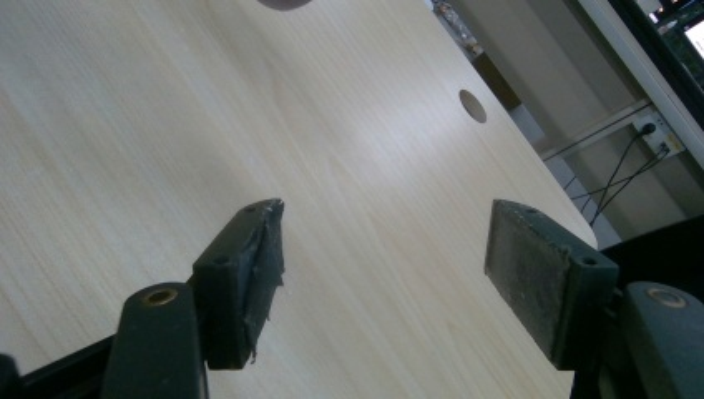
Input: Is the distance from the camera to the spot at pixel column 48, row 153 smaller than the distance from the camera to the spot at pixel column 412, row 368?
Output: Yes
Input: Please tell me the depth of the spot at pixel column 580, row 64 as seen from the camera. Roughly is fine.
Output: 1157 mm
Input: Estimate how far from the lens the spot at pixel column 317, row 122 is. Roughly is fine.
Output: 270 mm
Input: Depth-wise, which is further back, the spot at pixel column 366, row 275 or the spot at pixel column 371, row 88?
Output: The spot at pixel column 371, row 88
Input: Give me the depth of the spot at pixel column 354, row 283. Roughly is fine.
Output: 227 mm
